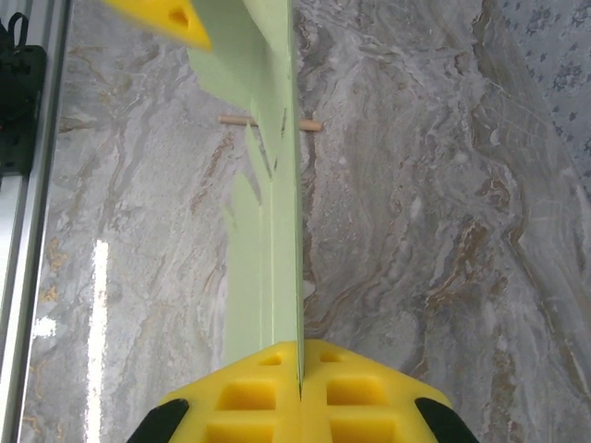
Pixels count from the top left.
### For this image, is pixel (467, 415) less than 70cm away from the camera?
Yes.

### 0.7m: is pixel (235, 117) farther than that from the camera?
No.

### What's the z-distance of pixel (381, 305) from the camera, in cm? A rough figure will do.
The camera is 42cm from pixel (381, 305).

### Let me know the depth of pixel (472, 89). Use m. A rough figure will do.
0.56m.

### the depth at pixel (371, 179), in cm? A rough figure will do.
It's about 48cm away.

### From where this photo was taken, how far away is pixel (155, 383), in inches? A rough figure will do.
Close to 14in.

